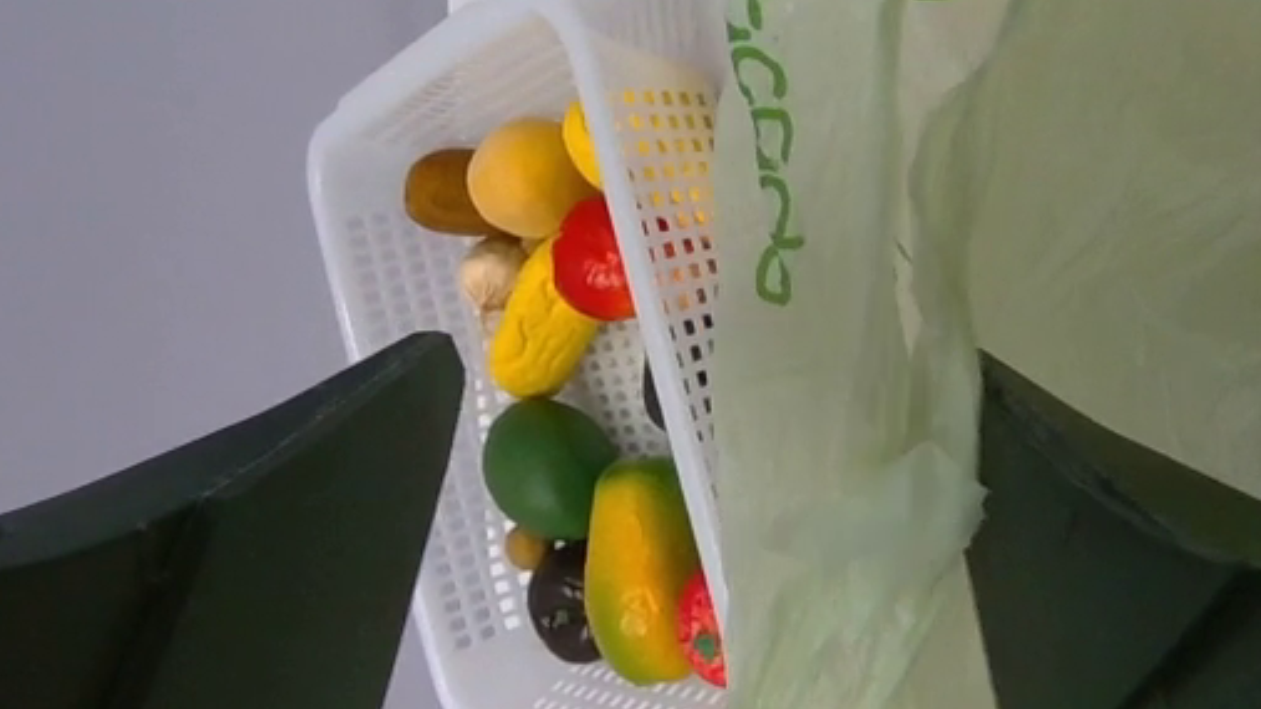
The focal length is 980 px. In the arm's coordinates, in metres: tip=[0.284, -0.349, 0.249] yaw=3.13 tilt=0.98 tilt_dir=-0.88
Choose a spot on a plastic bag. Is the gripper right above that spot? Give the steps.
Plastic bag: pixel (1222, 185)
Spot straight below the gripper: (1182, 216)
Error right in the picture ≈ 0.006 m
Error up in the picture ≈ 0.009 m
Picture right, in the arm's axes = (cos(yaw), sin(yaw)) = (cos(3.13), sin(3.13)) = (-1.000, 0.012)
Picture up, in the arm's axes = (-sin(yaw), cos(yaw)) = (-0.012, -1.000)
Move = error right * picture right + error up * picture up = 0.006 * (-1.000, 0.012) + 0.009 * (-0.012, -1.000) = (-0.006, -0.009) m
New position = tip + move = (0.284, -0.349) + (-0.006, -0.009) = (0.278, -0.358) m
Length of the move = sqrt((-0.006)^2 + (-0.009)^2) = 0.011 m
Lined up (within 0.02 m)? 0.011 < 0.02, so yes
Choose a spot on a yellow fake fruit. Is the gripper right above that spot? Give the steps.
Yellow fake fruit: pixel (642, 563)
Spot straight below the gripper: (1182, 216)
Error right in the picture ≈ -0.219 m
Error up in the picture ≈ -0.188 m
Picture right, in the arm's axes = (cos(yaw), sin(yaw)) = (cos(3.13), sin(3.13)) = (-1.000, 0.012)
Picture up, in the arm's axes = (-sin(yaw), cos(yaw)) = (-0.012, -1.000)
Move = error right * picture right + error up * picture up = -0.219 * (-1.000, 0.012) + (-0.188) * (-0.012, -1.000) = (0.221, 0.185) m
New position = tip + move = (0.284, -0.349) + (0.221, 0.185) = (0.505, -0.164) m
Length of the move = sqrt(0.221^2 + 0.185^2) = 0.288 m
Lined up (within 0.02 m)? 0.288 >= 0.02, so no
